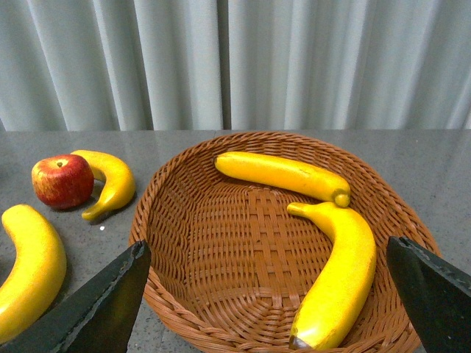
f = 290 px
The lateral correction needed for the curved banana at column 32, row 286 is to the left.
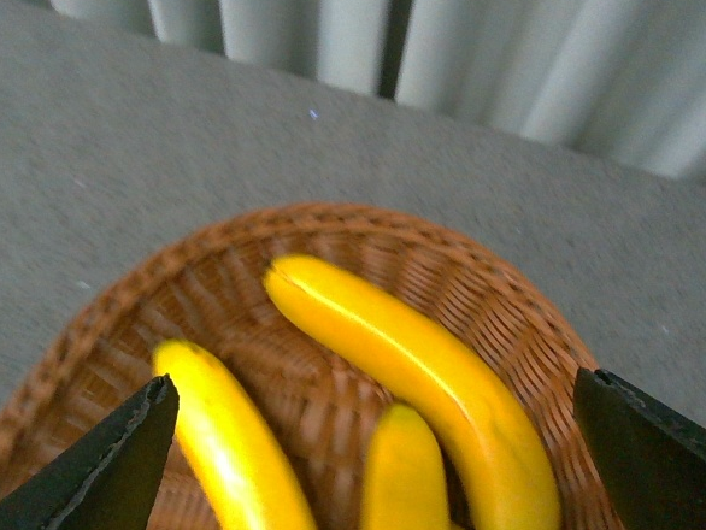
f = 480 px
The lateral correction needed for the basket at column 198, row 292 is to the left.
